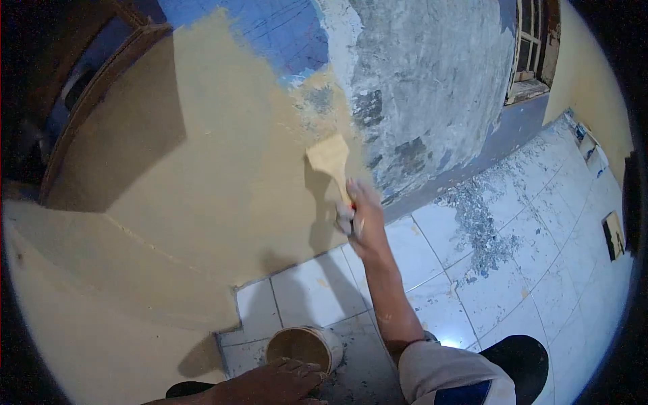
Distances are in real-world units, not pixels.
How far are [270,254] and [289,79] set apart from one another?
553mm

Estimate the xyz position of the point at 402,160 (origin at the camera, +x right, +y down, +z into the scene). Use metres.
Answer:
(0.209, -0.114, 0.501)

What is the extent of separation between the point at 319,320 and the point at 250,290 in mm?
306

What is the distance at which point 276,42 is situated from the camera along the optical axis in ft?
0.71

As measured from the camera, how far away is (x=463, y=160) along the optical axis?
0.61 meters

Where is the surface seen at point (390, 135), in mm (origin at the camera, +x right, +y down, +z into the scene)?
(151, -153, 423)

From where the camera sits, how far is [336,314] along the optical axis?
2.025 feet

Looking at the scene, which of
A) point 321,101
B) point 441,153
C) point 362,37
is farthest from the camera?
point 441,153

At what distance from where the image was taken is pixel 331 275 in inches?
27.25

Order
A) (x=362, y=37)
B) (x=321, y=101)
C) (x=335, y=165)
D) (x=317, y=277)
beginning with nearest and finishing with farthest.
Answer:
(x=362, y=37), (x=321, y=101), (x=335, y=165), (x=317, y=277)

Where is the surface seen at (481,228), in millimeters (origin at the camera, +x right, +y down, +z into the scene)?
(610, 91, 618)

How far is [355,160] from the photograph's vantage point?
44.8 centimetres

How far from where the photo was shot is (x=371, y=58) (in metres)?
0.27

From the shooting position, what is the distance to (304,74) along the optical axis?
27.1cm

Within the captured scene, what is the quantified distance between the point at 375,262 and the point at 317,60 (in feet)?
1.06

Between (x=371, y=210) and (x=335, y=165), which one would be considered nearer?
(x=371, y=210)

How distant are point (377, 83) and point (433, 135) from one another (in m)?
0.24

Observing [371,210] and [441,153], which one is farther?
[441,153]

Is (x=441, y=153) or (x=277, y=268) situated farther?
(x=277, y=268)

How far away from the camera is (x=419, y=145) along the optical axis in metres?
0.48

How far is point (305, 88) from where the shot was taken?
11.42 inches

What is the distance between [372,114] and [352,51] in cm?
13.7

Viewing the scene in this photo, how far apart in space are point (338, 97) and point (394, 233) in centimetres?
55.6
